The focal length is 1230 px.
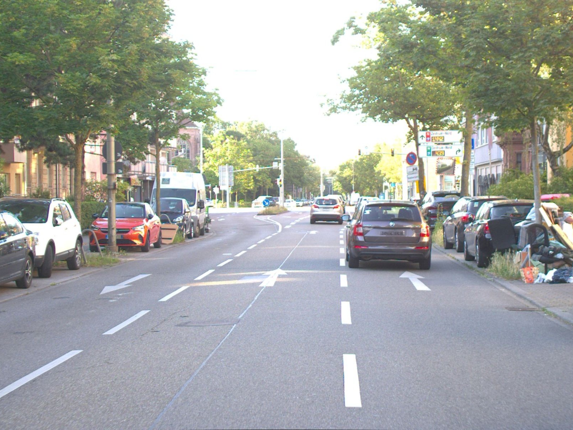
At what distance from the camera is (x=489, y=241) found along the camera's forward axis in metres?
26.7

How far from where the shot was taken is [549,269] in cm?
2238

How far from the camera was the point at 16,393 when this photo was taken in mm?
9842

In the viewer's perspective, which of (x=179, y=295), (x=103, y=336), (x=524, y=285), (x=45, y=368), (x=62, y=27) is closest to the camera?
(x=45, y=368)

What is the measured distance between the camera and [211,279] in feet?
75.7

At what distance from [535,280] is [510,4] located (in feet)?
19.0

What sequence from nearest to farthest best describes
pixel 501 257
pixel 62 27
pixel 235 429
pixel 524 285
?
pixel 235 429 → pixel 524 285 → pixel 501 257 → pixel 62 27

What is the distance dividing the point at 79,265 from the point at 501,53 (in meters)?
11.0

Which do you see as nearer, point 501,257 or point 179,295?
point 179,295

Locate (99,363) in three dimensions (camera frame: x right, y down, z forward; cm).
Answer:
(-177, 139, 1157)

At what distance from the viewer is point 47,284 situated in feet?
76.1

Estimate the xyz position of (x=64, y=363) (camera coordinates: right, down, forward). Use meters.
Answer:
(-2.12, 1.41, 11.68)

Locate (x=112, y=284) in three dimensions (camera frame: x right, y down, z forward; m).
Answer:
(-3.27, 1.30, 23.02)

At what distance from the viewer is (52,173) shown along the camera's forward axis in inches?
2879

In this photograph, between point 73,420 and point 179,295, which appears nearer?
point 73,420

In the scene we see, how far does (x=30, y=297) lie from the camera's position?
20.6 metres

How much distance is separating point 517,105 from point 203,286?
690 cm

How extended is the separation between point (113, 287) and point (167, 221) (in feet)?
51.7

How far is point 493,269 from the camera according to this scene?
85.7 ft

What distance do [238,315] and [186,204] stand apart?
3120 cm

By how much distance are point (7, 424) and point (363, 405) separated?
2.58m

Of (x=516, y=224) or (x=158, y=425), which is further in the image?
(x=516, y=224)

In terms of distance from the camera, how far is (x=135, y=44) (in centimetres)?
2939
